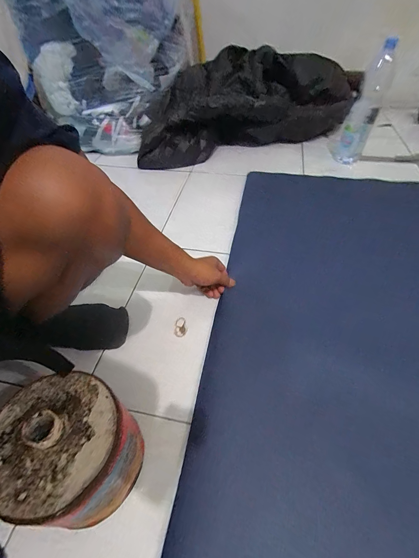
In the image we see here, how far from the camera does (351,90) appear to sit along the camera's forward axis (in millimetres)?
1077

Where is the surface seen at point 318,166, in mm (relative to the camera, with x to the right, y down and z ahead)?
(445, -461, 1057)

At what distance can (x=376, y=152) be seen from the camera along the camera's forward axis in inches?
41.12

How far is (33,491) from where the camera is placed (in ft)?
0.836

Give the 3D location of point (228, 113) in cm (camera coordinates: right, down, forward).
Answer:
(7.0, -61.9, 96.7)

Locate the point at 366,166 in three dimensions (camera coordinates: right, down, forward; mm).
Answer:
(585, -421, 964)

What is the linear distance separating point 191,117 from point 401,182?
0.773 m

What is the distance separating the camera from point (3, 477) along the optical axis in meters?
0.262

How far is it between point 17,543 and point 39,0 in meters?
1.268

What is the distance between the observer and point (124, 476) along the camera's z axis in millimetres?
324

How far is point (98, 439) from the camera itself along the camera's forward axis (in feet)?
0.945

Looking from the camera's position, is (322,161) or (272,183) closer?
(272,183)

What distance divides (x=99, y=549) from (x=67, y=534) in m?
0.049

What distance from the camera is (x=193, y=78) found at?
3.322 ft

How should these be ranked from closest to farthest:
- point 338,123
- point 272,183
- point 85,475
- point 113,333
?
point 85,475 < point 113,333 < point 272,183 < point 338,123

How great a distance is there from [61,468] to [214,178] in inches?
36.23

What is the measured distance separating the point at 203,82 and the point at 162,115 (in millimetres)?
205

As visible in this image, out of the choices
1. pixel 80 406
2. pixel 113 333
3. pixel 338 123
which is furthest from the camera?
pixel 338 123

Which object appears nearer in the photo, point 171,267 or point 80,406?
point 80,406

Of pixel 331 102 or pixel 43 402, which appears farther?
pixel 331 102

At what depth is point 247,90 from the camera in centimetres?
96.2

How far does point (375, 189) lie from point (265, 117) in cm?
48.5

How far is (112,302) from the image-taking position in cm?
57.8
